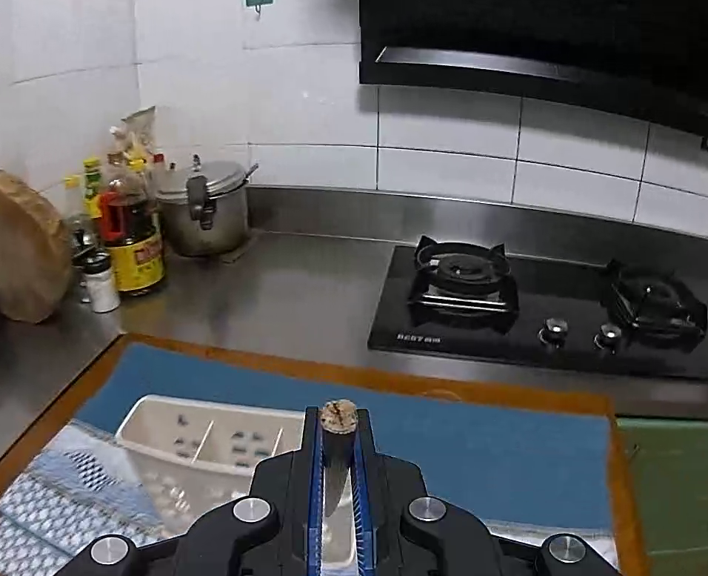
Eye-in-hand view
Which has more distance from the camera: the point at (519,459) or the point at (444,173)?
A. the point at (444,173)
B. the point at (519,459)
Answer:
A.
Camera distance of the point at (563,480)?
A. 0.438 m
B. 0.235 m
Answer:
A.
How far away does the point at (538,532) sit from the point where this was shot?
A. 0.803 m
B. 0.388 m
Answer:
B.
